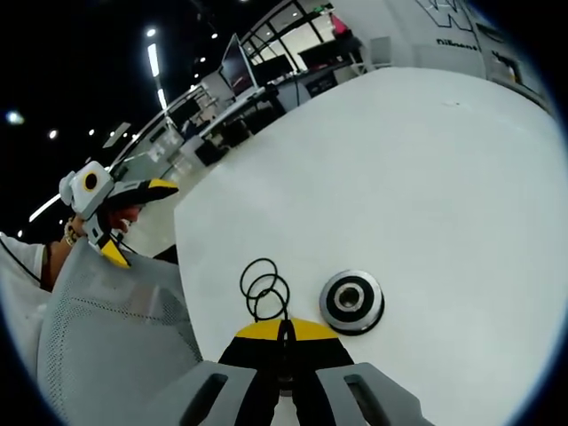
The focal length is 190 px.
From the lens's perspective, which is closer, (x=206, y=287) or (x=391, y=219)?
(x=391, y=219)

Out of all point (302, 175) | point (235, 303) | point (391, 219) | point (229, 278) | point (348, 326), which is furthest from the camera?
point (302, 175)

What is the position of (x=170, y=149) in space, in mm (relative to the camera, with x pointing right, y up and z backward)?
(-3234, 2143, -4221)

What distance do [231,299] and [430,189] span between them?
9.01 inches

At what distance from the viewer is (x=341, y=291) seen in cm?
11.1

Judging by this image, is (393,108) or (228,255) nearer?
(228,255)

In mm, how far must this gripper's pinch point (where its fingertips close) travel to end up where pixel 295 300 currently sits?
19

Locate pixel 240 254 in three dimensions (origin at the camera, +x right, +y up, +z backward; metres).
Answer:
(-0.053, -0.033, -0.211)

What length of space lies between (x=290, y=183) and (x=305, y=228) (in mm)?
91

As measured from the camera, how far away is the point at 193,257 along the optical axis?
0.255 meters

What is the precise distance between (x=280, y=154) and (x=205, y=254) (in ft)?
0.718

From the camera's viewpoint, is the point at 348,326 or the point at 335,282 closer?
the point at 348,326

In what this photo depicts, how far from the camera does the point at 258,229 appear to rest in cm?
22.2

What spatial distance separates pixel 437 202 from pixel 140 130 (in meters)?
6.130

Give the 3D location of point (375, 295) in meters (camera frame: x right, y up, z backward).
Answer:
(0.054, -0.042, -0.099)

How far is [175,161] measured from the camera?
445.1 centimetres

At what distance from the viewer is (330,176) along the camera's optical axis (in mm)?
225

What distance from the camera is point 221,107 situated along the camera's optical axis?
412.6 centimetres

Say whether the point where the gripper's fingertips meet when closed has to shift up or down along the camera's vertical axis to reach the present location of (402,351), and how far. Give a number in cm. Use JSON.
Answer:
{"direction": "down", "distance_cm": 1.8}

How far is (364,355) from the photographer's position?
93 mm

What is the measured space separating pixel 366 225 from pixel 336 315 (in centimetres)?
8.6

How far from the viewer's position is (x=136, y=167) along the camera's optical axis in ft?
12.457

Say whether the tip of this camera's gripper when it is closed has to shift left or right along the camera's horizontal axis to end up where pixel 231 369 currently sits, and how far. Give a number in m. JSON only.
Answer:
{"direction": "left", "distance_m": 0.023}

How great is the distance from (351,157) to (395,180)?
0.257 feet

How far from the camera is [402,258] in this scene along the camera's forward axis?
12.3 centimetres

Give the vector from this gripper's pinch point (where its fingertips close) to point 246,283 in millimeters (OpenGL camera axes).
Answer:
(-44, 4, -54)

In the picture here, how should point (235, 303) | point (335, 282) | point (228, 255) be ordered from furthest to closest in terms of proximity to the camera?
point (228, 255) → point (235, 303) → point (335, 282)
